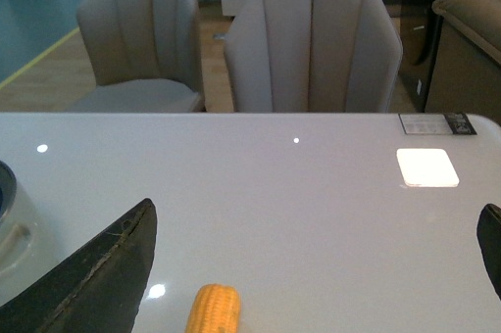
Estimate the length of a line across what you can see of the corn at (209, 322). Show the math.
Actual span ≈ 4.7 cm
Opposite edges: (188, 319), (236, 327)
Span in pixels = sqrt((236 - 188)^2 + (327 - 319)^2) = 49 px
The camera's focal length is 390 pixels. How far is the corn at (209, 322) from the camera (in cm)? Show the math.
Distance = focal length * actual span / span in pixels = 390 * 4.7 / 49 = 37.4 cm
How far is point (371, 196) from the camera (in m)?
0.62
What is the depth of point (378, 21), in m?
1.01
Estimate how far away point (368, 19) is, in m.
1.01
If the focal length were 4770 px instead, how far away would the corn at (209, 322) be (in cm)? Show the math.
Distance = focal length * actual span / span in pixels = 4770 * 4.7 / 49 = 457.5 cm
